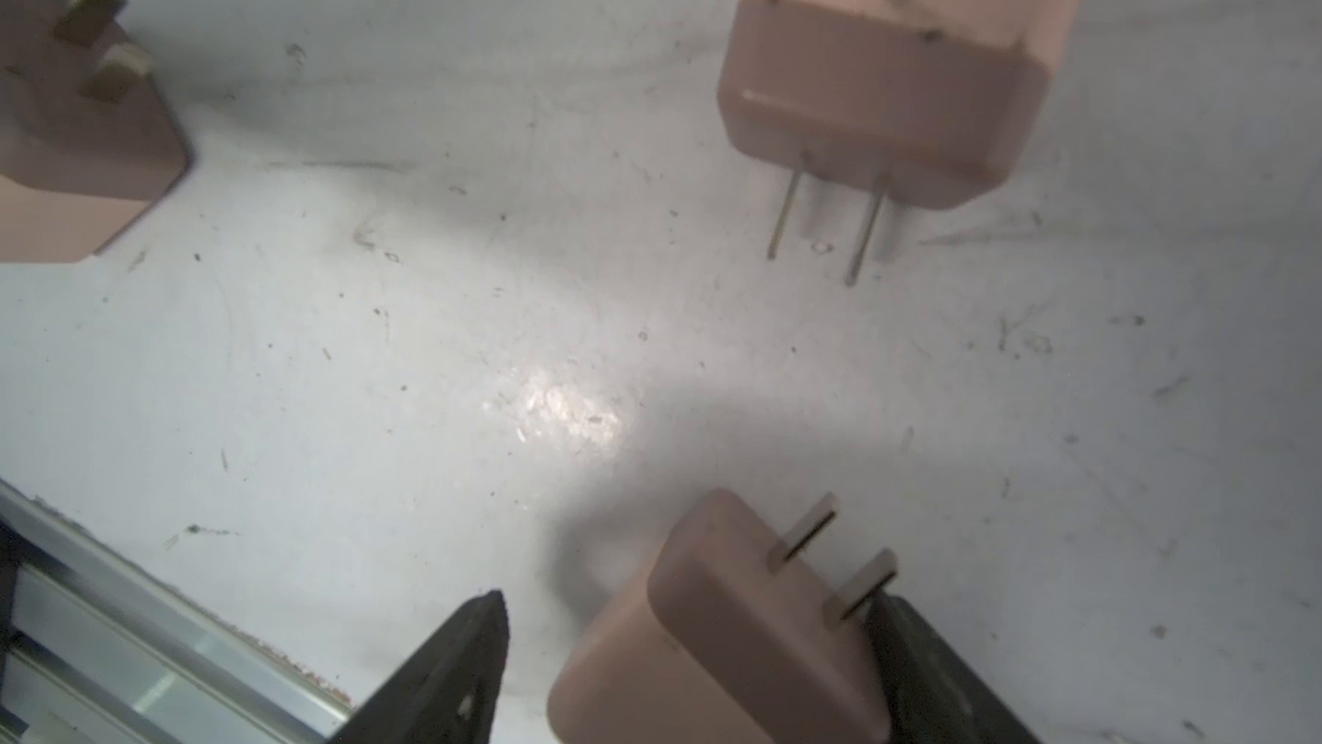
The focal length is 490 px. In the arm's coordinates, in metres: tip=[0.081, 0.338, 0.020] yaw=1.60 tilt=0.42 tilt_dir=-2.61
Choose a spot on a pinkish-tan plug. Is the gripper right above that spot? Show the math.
Pinkish-tan plug: at (723, 651)
Spot straight below the gripper: (690, 624)
Error right in the picture: about 0.008 m
Error up in the picture: about 0.008 m (as if seen from straight overhead; perspective puts the point's pixel below the landing spot)
Picture right, in the arm's axes = (cos(yaw), sin(yaw)) = (cos(1.60), sin(1.60)) = (-0.029, 1.000)
Picture up, in the arm's axes = (-sin(yaw), cos(yaw)) = (-1.000, -0.029)
Move = error right * picture right + error up * picture up = 0.008 * (-0.029, 1.000) + 0.008 * (-1.000, -0.029) = (-0.008, 0.008) m
Goal = tip + move = (0.081, 0.338) + (-0.008, 0.008) = (0.073, 0.346) m
Length of the move = sqrt((-0.008)^2 + 0.008^2) = 0.011 m
Lined up (within 0.02 m)? 0.011 < 0.02, so yes
